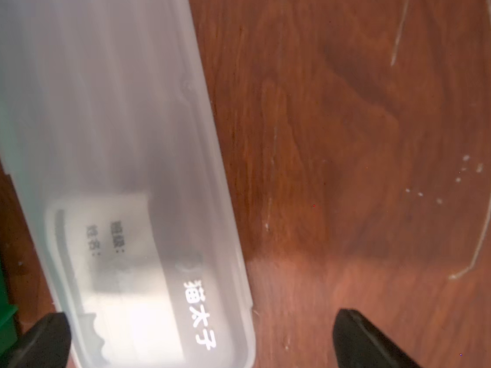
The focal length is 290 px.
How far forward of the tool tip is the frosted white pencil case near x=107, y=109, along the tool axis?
Still 0.05 meters.

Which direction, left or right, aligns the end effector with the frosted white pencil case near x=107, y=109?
It's left for the frosted white pencil case near x=107, y=109.

